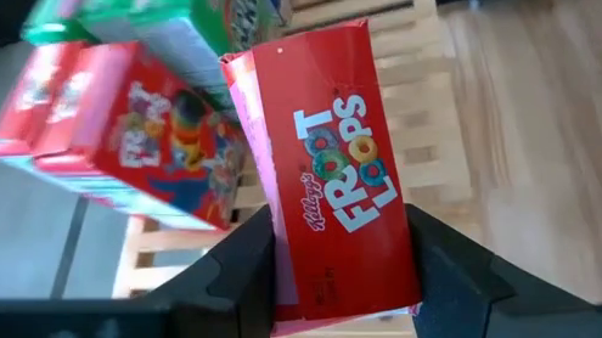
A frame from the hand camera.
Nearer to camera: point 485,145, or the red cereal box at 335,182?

the red cereal box at 335,182

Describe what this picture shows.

A dark gripper holds a red Froot Loops box above a pale slatted wooden surface, with more red and green boxes off to the left.

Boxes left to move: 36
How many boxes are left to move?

36 boxes

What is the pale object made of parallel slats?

A wooden slatted rack

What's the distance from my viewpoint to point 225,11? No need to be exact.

23 centimeters

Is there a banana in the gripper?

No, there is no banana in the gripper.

